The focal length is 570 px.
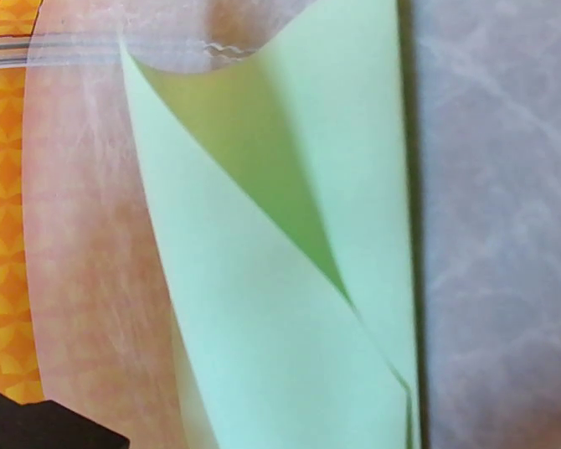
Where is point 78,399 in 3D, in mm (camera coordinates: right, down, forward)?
(-143, 113, 353)

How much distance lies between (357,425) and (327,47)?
61 mm

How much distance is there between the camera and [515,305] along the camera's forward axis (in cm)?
6.3

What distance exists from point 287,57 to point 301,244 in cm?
3.3

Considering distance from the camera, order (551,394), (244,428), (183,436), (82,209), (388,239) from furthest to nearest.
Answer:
(82,209) > (183,436) > (244,428) > (388,239) > (551,394)

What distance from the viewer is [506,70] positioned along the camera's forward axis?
0.206ft

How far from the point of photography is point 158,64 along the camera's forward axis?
0.560 ft

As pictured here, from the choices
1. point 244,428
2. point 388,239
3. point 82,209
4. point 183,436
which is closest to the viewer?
point 388,239

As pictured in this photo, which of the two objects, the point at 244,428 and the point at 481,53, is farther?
the point at 244,428

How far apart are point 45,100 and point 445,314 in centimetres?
43.9

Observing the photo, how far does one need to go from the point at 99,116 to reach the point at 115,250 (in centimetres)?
6.7

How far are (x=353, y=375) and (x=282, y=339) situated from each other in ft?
0.06

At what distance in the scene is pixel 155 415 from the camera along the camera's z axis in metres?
0.19

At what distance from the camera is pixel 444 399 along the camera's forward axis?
0.240ft

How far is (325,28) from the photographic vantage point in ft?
0.29

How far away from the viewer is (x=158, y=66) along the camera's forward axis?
171mm

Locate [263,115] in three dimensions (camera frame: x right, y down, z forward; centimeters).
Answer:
(-0.4, -2.0, 10.1)

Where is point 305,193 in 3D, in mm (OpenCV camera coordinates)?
(4, -5, 92)

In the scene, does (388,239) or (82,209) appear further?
(82,209)

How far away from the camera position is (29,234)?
0.53 m

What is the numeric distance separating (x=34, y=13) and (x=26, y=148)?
0.20 metres

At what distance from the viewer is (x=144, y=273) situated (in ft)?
0.62

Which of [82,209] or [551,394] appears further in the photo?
[82,209]
